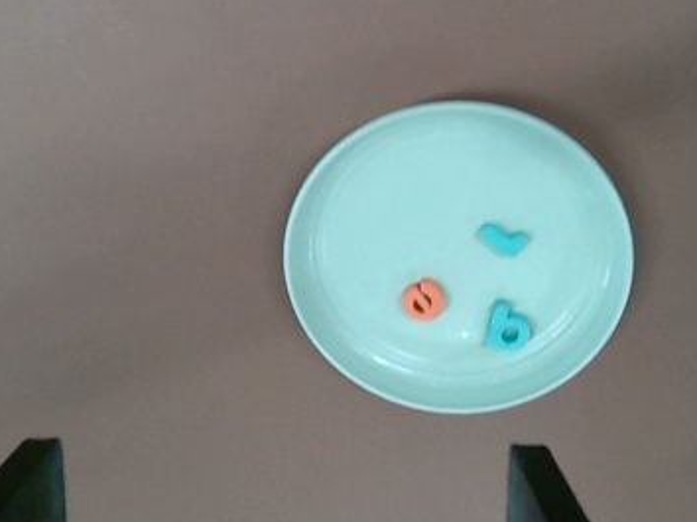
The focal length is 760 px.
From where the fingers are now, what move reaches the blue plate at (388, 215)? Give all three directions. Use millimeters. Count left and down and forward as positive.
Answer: [-40, -7, 292]
